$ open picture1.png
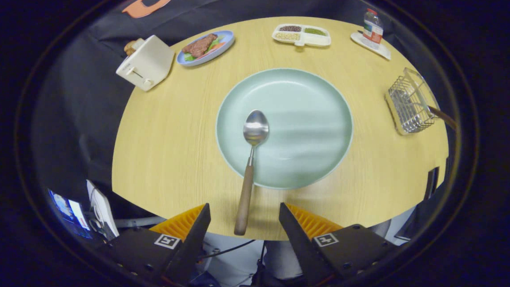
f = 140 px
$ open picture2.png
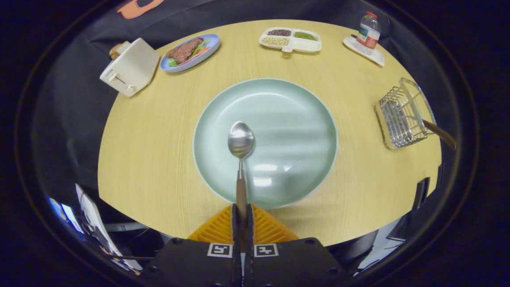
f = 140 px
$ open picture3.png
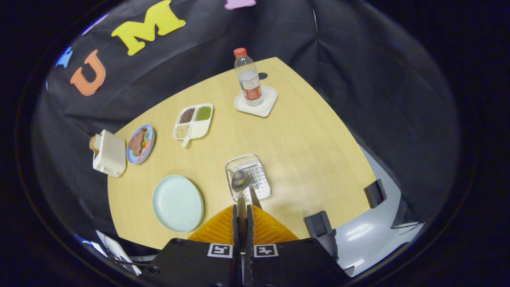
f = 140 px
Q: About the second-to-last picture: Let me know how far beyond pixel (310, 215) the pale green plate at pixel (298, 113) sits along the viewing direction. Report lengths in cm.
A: 4.5
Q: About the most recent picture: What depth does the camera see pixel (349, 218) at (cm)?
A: 24.6
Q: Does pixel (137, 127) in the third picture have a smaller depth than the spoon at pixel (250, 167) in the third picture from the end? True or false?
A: False.
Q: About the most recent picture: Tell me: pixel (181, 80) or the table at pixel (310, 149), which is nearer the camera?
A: table at pixel (310, 149)
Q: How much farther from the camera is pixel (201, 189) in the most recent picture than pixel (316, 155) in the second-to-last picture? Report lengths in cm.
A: 19.3
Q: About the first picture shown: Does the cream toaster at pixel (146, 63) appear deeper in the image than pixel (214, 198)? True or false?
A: True.
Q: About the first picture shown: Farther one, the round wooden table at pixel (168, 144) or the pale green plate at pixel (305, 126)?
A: round wooden table
